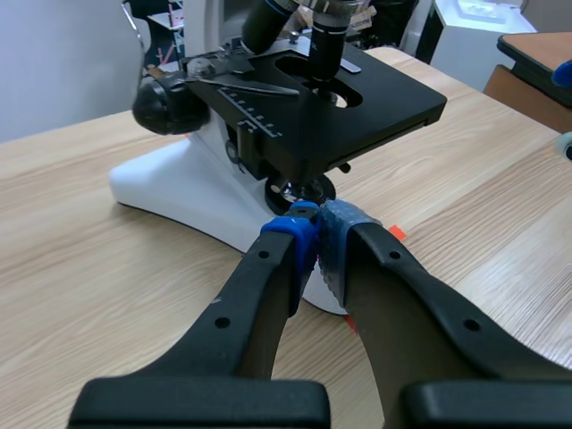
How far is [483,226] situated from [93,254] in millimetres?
440

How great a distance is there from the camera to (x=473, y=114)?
60.1 centimetres

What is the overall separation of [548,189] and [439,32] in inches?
51.01

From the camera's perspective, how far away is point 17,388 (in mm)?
266

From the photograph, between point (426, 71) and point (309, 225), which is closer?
point (309, 225)

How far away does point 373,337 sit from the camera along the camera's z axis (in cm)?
10.0

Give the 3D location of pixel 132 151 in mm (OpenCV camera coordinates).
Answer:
(-208, -92, 465)

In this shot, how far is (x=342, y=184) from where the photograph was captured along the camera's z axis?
45.3 cm

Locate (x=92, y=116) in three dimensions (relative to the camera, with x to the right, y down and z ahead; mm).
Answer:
(-775, -411, 1373)

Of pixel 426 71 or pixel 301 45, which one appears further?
pixel 426 71

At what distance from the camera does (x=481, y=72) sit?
1.505m

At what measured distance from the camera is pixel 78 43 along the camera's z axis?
1222 mm

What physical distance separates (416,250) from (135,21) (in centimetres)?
128.4

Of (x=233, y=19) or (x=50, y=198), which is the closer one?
(x=233, y=19)

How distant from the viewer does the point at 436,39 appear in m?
1.506

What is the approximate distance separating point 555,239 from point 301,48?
37.5cm

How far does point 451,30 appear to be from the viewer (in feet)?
4.643

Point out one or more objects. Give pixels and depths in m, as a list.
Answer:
- lens (326, 39): 0.214 m
